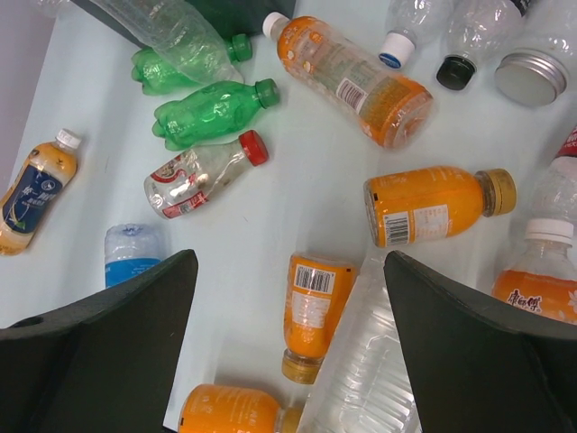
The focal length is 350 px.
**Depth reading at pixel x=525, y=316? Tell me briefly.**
Maybe 8.1cm.

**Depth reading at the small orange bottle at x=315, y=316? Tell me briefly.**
Maybe 30.9cm.

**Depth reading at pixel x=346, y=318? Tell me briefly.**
Maybe 28.0cm.

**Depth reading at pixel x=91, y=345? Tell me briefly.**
Maybe 7.4cm.

